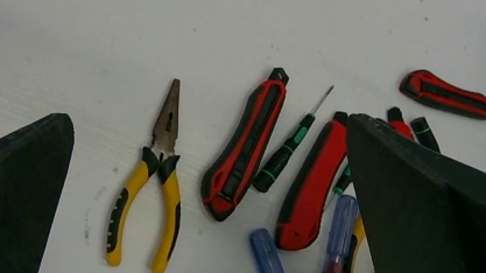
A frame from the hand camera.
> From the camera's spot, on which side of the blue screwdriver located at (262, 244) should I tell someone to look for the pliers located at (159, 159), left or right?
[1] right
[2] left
2
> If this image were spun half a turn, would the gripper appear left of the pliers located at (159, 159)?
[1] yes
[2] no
1
